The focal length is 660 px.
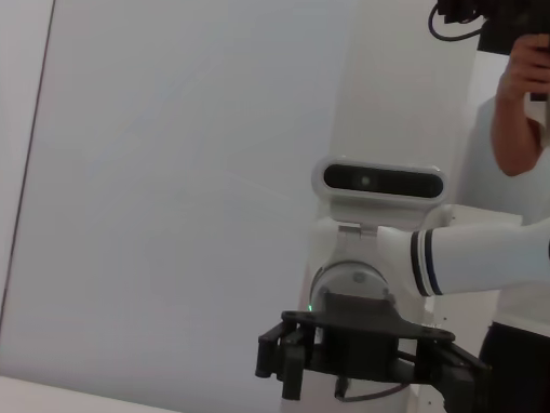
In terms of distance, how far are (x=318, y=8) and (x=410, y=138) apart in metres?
1.107

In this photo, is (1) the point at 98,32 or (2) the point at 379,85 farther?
(2) the point at 379,85

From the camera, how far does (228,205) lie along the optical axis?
2.848ft

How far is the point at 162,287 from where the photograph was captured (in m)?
0.856

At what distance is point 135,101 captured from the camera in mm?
860

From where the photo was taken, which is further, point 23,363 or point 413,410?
point 413,410

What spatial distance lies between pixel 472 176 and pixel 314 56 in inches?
107.91

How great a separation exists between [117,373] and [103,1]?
18.80 inches

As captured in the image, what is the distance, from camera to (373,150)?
193.3 centimetres

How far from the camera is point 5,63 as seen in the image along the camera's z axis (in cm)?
76.7

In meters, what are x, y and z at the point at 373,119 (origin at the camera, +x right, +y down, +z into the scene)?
(0.289, -0.256, 1.939)

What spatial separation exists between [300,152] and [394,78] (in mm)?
1155

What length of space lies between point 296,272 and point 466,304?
41.40 inches

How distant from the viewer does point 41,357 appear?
839 millimetres

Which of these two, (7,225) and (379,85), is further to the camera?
(379,85)

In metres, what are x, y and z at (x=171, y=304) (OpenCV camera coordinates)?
(-0.135, 0.128, 0.856)

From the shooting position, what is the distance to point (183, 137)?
865mm

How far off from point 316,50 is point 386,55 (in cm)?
112.3

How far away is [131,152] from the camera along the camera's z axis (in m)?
0.858

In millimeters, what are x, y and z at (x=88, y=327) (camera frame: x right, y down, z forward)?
(-239, 155, 846)

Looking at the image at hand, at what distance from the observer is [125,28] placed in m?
0.862
